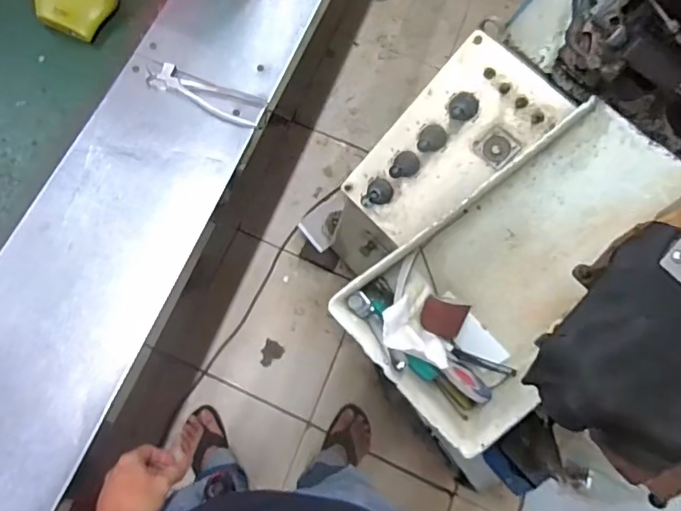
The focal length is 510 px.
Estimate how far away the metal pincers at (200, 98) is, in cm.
77.0
